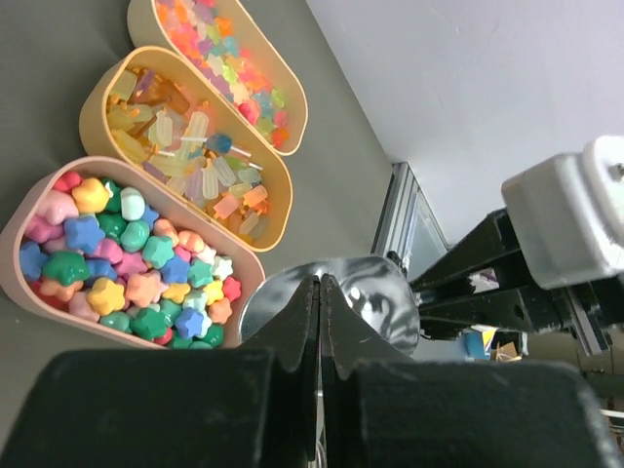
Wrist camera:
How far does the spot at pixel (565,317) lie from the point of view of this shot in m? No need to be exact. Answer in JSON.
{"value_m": 0.17}
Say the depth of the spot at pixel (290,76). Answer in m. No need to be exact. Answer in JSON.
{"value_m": 0.41}
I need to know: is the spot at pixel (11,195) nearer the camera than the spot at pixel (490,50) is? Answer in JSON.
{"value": true}
